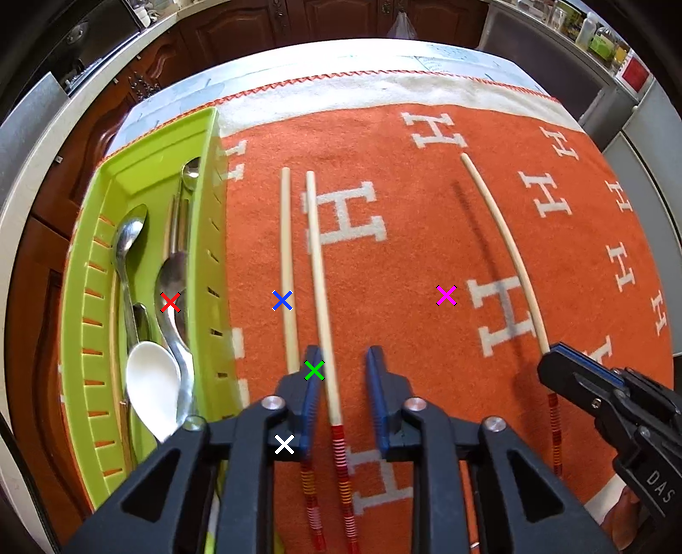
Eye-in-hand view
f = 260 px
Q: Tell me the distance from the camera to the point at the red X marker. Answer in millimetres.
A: 120 mm
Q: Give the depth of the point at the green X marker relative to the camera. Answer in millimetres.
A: 102 mm
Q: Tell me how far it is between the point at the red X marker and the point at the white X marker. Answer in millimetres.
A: 101 mm
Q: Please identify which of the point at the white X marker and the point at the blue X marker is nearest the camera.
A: the point at the white X marker
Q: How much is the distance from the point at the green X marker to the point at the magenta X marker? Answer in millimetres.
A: 83 mm
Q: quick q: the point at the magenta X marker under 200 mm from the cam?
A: yes
